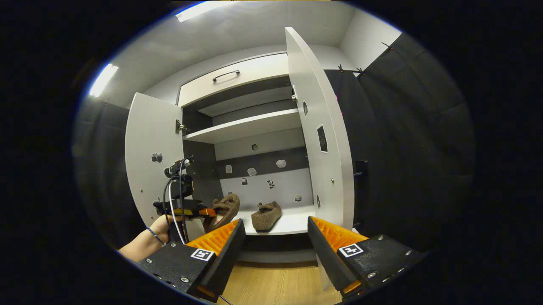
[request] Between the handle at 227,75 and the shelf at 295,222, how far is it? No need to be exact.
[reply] approx. 80cm
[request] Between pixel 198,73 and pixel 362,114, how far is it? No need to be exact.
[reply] approx. 163cm
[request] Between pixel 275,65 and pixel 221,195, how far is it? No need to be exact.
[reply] approx. 86cm
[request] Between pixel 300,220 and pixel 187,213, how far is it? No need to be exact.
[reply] approx. 44cm
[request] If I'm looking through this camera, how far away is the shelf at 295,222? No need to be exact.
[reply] approx. 50cm
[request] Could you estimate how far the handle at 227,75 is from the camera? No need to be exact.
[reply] approx. 51cm
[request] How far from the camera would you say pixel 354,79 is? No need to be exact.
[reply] approx. 93cm
